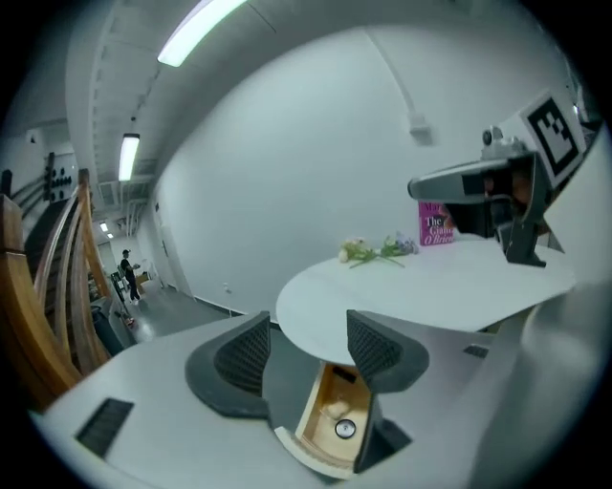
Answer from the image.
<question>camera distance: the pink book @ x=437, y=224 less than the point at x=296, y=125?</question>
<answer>yes</answer>
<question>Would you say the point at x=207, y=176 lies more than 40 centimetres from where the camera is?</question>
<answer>yes</answer>
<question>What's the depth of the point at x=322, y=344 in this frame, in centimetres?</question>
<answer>24.6 centimetres</answer>
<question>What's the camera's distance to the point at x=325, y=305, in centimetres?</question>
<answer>36.8 centimetres</answer>
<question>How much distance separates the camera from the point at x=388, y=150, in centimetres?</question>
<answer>54.5 centimetres</answer>
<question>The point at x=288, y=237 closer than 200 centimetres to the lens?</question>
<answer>yes</answer>
